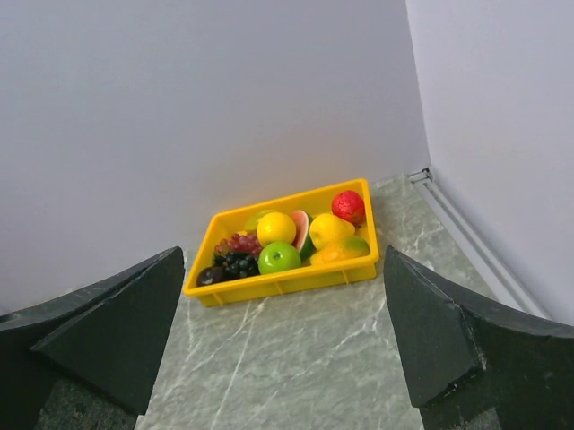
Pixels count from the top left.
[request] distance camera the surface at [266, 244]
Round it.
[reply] About 70 centimeters
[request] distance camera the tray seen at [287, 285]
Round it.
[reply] About 63 centimeters
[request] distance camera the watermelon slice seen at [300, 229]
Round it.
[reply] About 73 centimeters
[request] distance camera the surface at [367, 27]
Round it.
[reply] About 66 centimeters
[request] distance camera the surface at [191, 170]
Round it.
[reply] About 79 centimeters
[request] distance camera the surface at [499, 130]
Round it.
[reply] About 47 centimeters
